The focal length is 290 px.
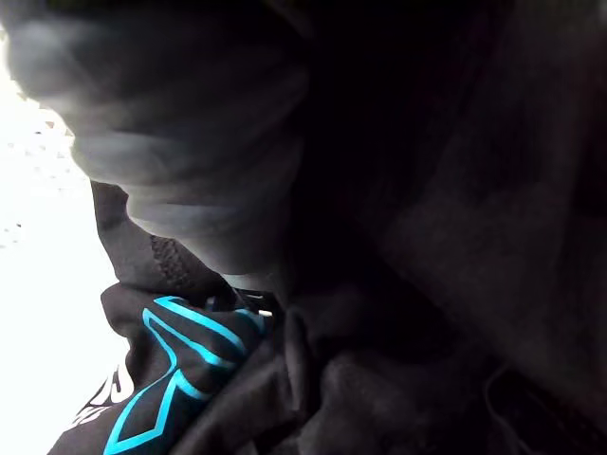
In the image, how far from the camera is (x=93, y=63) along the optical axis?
3.6cm

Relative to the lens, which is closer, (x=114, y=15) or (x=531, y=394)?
(x=114, y=15)

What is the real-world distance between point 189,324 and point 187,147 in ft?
0.200

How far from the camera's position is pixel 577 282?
0.061 meters

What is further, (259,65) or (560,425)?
(560,425)

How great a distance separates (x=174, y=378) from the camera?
0.084m

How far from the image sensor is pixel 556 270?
63 millimetres

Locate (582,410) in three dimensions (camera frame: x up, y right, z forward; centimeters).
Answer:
(-4.0, 6.6, 6.4)

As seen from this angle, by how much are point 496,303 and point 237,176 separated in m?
0.069

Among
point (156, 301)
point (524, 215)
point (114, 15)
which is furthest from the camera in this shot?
point (156, 301)

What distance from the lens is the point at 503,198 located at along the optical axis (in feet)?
0.209

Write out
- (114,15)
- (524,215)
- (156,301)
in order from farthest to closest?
(156,301), (524,215), (114,15)

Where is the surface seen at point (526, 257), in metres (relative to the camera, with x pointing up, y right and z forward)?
(-0.004, 0.052, 0.065)

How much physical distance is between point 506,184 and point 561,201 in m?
0.010

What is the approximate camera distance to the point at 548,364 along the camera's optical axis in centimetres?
6.8

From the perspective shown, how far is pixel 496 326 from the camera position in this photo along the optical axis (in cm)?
7.3

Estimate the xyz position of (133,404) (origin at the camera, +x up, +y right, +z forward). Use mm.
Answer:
(-47, -46, 81)

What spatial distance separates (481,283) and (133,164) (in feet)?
0.267

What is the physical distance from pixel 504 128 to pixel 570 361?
0.180 feet

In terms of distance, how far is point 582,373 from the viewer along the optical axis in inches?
2.48

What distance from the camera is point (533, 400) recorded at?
0.071 m

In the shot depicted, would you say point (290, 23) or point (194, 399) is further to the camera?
point (194, 399)

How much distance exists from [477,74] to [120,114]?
0.227ft
